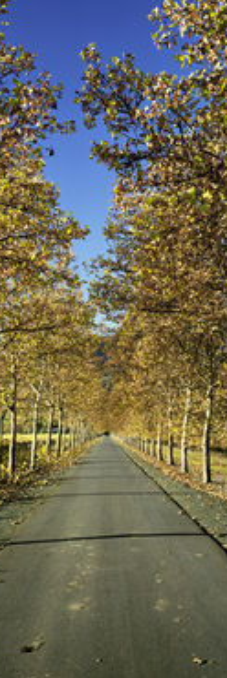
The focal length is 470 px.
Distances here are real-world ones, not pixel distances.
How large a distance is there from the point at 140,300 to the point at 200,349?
8875 mm

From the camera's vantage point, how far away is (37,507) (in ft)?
51.8

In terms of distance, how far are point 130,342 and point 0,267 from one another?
13.0 m

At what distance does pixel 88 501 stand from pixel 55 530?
4.87 meters

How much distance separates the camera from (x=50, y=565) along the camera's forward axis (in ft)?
29.8

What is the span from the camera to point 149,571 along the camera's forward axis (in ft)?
28.9

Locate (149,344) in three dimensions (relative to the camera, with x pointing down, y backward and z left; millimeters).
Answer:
(201, -22300, -1666)

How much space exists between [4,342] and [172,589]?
42.2 ft

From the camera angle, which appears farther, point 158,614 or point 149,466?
point 149,466

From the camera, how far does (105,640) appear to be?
19.8 feet

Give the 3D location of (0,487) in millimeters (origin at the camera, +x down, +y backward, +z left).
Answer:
(6546, -21590, 5027)

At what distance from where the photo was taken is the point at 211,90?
22.3ft

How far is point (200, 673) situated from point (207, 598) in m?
2.29

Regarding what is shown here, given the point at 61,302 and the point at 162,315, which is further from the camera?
the point at 61,302

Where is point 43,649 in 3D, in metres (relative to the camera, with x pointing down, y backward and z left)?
(3.60, -5.78, 0.82)

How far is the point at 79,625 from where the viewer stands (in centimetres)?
647

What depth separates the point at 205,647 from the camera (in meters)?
5.87

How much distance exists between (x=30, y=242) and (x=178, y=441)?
54916 millimetres

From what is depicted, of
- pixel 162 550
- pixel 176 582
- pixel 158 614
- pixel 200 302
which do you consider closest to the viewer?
pixel 158 614

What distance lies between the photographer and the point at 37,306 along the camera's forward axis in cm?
1889

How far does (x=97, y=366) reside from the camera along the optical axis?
4109 cm

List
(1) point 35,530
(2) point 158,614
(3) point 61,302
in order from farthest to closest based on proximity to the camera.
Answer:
(3) point 61,302
(1) point 35,530
(2) point 158,614

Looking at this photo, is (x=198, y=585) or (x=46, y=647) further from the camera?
(x=198, y=585)
